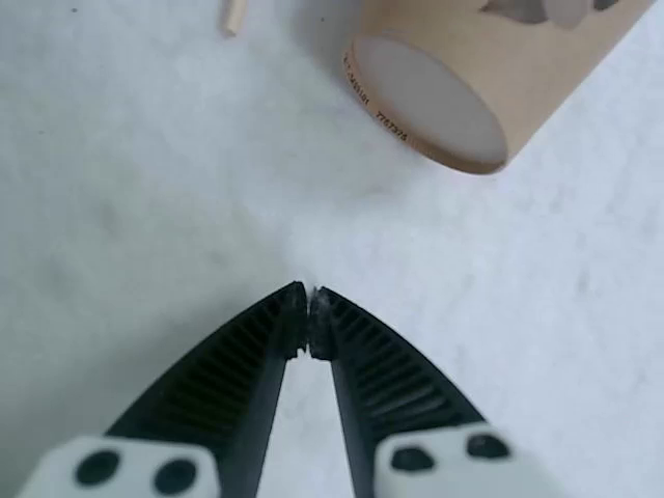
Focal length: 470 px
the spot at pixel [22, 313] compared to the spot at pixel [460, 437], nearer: The spot at pixel [460, 437].
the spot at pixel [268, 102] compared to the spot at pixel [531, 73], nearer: The spot at pixel [531, 73].
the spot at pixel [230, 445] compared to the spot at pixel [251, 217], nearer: The spot at pixel [230, 445].
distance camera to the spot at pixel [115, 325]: 15 cm.
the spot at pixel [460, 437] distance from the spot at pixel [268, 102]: 12 cm.
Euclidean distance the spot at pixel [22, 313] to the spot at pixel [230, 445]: 9 cm.
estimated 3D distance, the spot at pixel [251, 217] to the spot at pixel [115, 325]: 5 cm.
